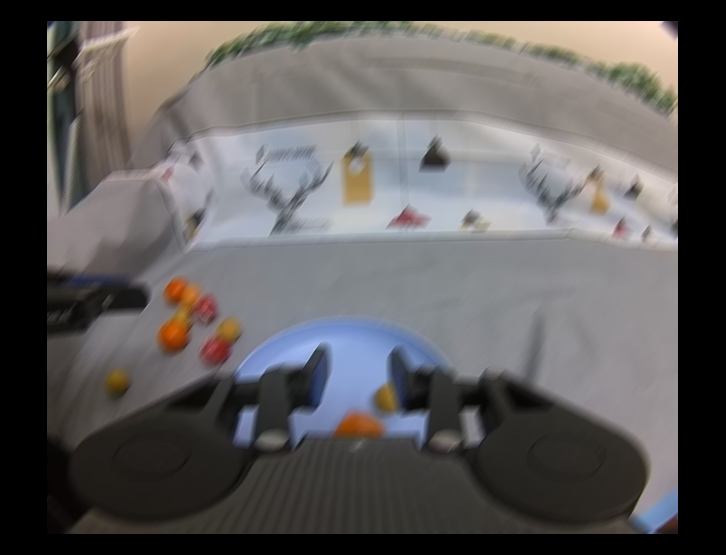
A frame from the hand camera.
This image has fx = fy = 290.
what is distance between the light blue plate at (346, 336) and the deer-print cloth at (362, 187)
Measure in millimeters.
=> About 404 mm, straight-line.
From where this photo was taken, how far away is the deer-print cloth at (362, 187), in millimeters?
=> Somewhere near 612 mm.
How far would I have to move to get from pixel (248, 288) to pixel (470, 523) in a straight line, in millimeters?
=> About 421 mm apart.
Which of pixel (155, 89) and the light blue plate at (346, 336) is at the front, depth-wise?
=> The light blue plate at (346, 336), I think.
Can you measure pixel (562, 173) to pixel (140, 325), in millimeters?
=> About 881 mm apart.
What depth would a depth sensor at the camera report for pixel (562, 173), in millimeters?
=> I'd say 542 mm.
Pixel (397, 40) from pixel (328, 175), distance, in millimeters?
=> About 372 mm, straight-line.
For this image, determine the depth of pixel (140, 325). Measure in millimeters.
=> It's about 336 mm away.
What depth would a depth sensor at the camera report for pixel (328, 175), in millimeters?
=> Somewhere near 610 mm.
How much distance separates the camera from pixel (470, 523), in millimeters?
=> 34 mm or so.
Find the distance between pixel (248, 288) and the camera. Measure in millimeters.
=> 412 mm.
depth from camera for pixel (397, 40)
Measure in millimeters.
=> 494 mm, roughly.
